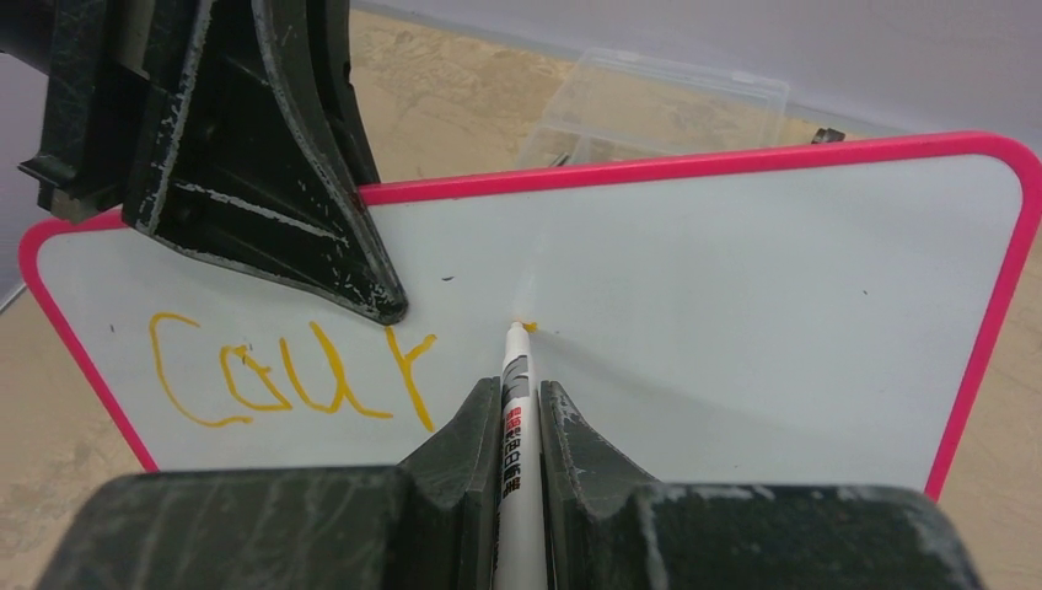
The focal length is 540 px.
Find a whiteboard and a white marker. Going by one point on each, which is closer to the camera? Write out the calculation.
Whiteboard: pixel (764, 291), depth ≈ 18.1 cm
White marker: pixel (519, 553), depth ≈ 9.0 cm
Comparison: 9.0 < 18.1
Answer: white marker
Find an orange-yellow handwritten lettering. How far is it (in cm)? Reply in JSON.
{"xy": [161, 316], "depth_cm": 20.5}
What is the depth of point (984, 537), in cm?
31.9
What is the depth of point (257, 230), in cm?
17.3
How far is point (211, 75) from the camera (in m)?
0.140
